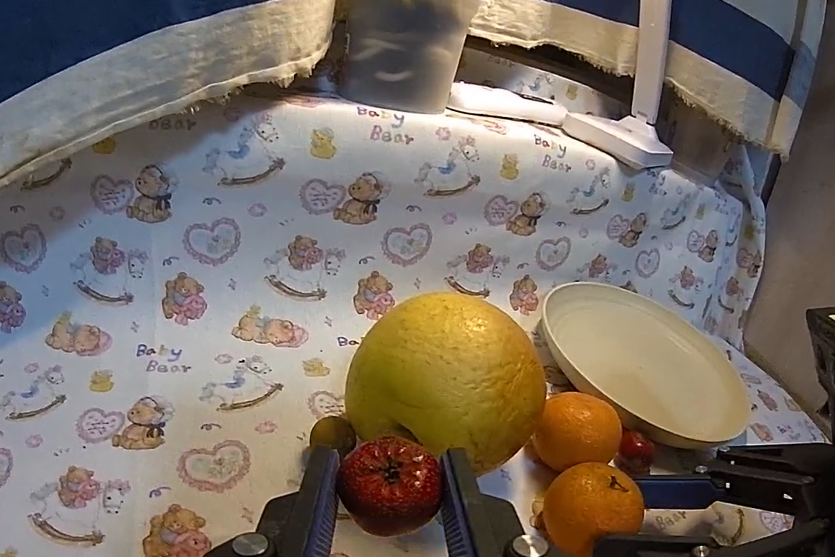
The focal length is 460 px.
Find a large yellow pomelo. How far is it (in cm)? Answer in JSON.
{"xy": [445, 370], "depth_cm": 17.1}
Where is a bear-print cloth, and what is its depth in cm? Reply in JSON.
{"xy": [71, 377], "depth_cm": 22.7}
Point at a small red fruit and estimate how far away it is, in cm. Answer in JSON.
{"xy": [387, 484], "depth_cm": 10.6}
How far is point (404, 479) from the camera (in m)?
0.11
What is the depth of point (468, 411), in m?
0.17
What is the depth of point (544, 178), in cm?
30.7
